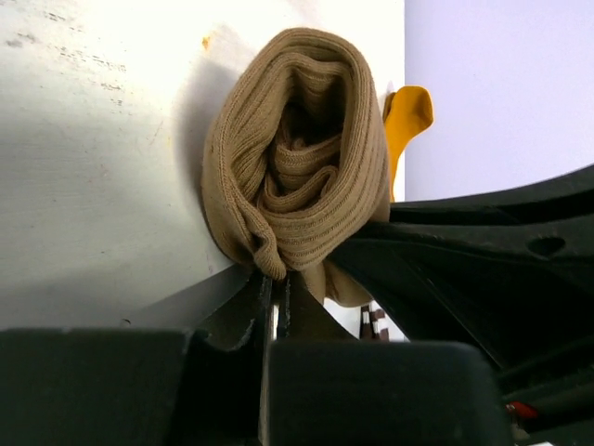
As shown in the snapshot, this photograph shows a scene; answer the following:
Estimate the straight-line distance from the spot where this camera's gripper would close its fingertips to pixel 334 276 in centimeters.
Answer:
2.5

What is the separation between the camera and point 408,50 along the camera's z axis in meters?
0.584

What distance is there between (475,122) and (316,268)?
0.534 meters

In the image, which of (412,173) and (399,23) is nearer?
(399,23)

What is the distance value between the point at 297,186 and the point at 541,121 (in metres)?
0.564

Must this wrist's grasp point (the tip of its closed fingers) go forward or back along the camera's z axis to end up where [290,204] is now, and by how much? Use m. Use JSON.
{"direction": "back", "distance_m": 0.027}

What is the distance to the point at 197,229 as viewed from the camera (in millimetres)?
119

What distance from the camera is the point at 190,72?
0.373 ft

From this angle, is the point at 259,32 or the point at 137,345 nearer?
the point at 137,345

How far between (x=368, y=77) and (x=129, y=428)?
0.335 feet

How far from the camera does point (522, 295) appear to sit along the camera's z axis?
0.112 metres

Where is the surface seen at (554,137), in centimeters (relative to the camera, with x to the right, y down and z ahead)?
(38.2, -12.9, 53.0)

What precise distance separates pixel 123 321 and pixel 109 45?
0.069m

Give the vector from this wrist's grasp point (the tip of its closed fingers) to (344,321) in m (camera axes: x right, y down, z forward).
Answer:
(0.044, 0.058, 0.134)

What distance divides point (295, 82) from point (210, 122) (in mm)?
32

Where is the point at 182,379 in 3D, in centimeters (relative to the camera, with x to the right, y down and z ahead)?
(-1.1, 1.5, 3.6)

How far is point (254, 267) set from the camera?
0.442ft

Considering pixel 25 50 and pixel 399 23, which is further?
pixel 399 23

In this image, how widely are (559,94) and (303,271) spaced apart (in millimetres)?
582

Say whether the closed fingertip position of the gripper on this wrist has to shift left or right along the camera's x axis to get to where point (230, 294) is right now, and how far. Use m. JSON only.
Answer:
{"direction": "left", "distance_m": 0.019}

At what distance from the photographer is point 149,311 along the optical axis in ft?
0.332

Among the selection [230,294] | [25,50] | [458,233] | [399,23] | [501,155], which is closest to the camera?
[25,50]

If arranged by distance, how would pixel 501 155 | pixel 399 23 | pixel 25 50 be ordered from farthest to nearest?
pixel 501 155 → pixel 399 23 → pixel 25 50

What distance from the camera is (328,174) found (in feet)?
0.389

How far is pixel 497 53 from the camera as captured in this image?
538 millimetres

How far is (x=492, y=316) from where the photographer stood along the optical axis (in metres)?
0.122

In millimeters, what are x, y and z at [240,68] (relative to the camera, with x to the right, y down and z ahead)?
(-21, -60, 139)
